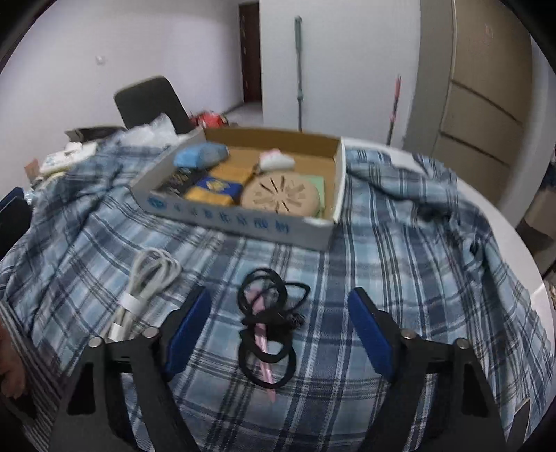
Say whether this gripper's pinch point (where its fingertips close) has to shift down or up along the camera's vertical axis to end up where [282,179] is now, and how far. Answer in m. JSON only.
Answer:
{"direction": "up", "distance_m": 0.094}

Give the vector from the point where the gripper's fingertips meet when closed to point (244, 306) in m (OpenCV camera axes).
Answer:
(-0.025, 0.017, 0.015)

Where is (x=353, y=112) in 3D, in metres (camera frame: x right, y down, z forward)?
(0.472, -0.739, 1.110)

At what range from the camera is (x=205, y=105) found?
8.331 feet

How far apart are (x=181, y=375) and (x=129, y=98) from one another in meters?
1.109

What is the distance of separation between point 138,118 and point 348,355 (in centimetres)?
115.0

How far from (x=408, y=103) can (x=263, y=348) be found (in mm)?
1445

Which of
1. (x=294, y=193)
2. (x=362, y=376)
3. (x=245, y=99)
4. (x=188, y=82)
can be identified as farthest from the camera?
(x=245, y=99)

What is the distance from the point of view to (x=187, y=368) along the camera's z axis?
121 mm

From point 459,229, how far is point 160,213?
0.341 m

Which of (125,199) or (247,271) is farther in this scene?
(125,199)

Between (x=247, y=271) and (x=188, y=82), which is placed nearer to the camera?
(x=247, y=271)

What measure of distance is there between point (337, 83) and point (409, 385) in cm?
137.7

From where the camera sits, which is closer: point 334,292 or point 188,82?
point 334,292

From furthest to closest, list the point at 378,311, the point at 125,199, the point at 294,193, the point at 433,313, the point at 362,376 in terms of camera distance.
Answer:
the point at 125,199, the point at 294,193, the point at 433,313, the point at 362,376, the point at 378,311

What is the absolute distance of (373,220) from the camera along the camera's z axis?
22.6 centimetres

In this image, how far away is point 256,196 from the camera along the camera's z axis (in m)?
0.220

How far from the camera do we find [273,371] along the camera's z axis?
0.124m

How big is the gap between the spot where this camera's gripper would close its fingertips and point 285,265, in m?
0.060

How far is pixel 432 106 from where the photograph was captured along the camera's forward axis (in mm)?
680

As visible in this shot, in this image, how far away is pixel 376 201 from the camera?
25.3 cm

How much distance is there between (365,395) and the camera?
0.104 m

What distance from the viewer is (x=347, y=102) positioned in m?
1.076

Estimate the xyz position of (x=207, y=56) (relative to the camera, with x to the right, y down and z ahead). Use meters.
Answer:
(-0.976, -2.473, 2.136)

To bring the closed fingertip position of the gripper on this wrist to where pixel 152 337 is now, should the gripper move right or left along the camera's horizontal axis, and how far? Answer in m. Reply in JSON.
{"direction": "left", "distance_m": 0.049}

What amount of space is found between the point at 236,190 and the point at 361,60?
4.099 feet

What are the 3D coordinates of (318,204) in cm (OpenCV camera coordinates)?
(4.2, -2.7, 21.2)
